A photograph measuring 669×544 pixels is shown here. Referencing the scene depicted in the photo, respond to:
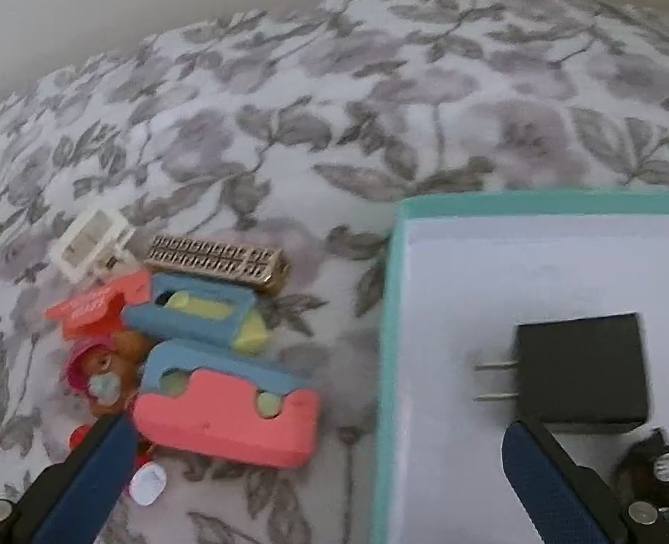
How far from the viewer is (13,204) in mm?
329

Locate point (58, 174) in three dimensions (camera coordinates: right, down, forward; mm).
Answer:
(-239, -87, 326)

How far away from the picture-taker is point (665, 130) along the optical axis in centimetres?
20.2

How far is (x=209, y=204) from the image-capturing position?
25.4cm

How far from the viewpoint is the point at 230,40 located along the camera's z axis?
14.16 inches

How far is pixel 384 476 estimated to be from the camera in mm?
139

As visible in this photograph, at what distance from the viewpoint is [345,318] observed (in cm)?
20.2

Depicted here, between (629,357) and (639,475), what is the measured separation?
0.043 m

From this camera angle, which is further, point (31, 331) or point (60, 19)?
point (60, 19)

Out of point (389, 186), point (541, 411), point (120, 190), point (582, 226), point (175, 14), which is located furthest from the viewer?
point (175, 14)

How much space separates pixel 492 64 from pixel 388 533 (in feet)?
0.927

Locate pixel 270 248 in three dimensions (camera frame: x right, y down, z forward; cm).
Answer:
(-3.1, -1.1, 21.2)

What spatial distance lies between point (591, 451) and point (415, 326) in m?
0.093

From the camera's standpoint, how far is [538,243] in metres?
0.193

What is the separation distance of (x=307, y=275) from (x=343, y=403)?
0.067 m

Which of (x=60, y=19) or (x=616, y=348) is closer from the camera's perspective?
(x=616, y=348)

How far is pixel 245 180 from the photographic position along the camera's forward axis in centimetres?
25.5

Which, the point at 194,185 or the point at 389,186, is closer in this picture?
the point at 389,186

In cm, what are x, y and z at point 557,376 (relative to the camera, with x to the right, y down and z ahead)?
(7.9, 3.6, 13.9)

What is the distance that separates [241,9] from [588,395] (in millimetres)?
462

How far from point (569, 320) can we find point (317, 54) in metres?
0.266

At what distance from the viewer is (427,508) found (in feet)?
0.495

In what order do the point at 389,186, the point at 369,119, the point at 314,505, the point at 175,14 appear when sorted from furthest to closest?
the point at 175,14, the point at 369,119, the point at 389,186, the point at 314,505
